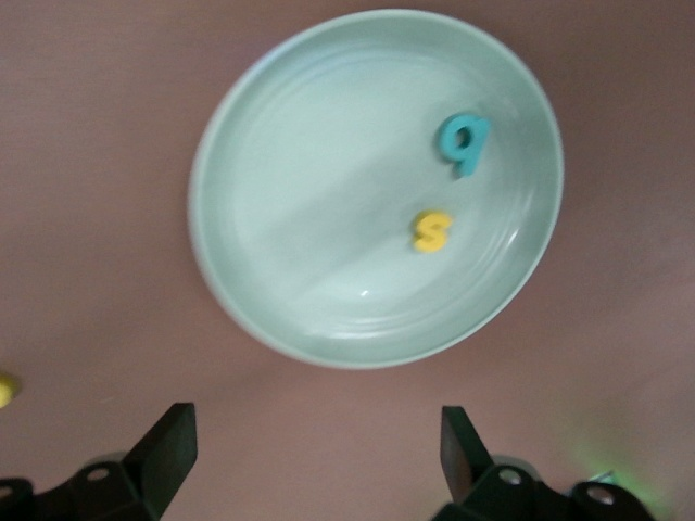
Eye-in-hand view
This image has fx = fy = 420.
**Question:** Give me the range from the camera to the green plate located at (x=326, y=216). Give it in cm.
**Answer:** About 24.0 cm.

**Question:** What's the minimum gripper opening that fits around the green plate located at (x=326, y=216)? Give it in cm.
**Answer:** Approximately 19.5 cm.

